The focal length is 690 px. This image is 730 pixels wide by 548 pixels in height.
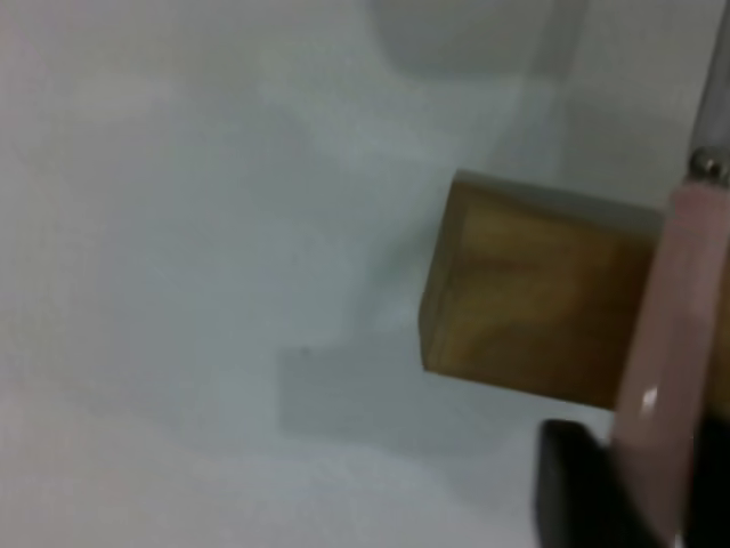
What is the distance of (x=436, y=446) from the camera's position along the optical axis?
165 millimetres

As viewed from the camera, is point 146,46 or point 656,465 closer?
point 656,465

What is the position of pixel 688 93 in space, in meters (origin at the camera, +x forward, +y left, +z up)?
(0.141, -0.066, 0.038)

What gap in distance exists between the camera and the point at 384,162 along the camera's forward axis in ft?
0.48

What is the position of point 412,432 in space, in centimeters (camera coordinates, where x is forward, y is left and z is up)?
(16.5, -1.3, -3.6)

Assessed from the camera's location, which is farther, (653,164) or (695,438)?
(653,164)

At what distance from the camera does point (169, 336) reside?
16.0 centimetres

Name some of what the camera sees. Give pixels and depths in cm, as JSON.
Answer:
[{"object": "pink spoon", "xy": [673, 355], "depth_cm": 10.8}]

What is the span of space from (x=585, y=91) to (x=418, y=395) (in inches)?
2.97

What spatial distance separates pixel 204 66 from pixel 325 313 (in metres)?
0.06

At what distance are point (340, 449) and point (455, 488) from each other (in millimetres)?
29

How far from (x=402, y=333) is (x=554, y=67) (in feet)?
0.21

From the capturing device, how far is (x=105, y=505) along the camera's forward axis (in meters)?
0.17

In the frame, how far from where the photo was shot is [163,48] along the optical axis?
0.14 meters

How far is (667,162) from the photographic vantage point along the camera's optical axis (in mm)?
144

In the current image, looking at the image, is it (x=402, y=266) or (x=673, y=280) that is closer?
(x=673, y=280)

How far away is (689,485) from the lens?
10.9 cm

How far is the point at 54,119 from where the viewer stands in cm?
14.8
